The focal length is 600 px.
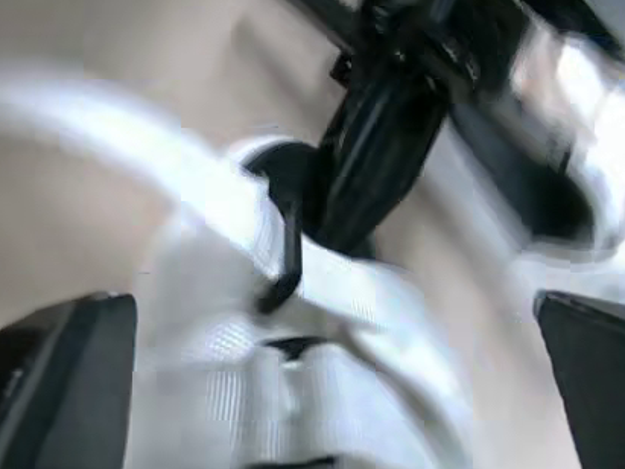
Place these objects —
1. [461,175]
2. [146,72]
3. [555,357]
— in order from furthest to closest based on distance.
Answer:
[461,175] > [146,72] > [555,357]

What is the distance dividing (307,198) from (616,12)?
101mm

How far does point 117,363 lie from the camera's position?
0.283 feet

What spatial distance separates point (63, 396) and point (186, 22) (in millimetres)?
168

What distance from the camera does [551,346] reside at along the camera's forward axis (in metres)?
0.099

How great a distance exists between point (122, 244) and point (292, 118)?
3.96 inches

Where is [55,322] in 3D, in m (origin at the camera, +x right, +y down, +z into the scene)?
(-0.032, 0.011, 0.072)

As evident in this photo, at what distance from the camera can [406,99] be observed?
0.643 feet

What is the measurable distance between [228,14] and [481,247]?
18.5cm

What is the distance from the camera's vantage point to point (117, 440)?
85mm

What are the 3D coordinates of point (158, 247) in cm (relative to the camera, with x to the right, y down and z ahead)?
(-4.4, 0.4, 16.9)

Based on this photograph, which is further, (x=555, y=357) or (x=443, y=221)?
(x=443, y=221)

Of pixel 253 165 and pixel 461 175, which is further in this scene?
pixel 461 175

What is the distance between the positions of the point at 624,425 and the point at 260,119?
17.1cm

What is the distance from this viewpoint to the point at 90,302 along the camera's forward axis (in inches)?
3.12

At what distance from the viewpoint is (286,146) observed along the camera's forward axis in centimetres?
20.2

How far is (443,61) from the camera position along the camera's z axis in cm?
18.2

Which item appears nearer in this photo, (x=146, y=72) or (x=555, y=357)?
(x=555, y=357)

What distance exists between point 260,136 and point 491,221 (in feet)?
0.479

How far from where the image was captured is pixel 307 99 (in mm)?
246

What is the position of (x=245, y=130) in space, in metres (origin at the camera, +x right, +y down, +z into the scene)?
(-0.025, -0.038, 0.216)

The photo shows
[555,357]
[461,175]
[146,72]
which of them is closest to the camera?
[555,357]

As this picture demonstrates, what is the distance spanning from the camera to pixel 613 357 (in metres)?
0.081
